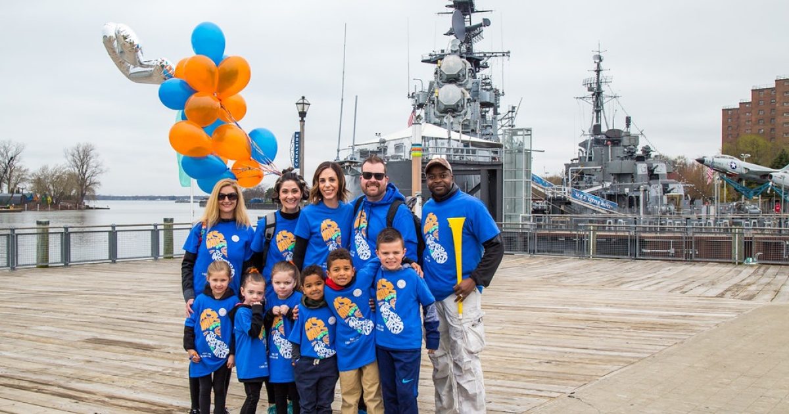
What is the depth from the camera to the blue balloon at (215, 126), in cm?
871.1
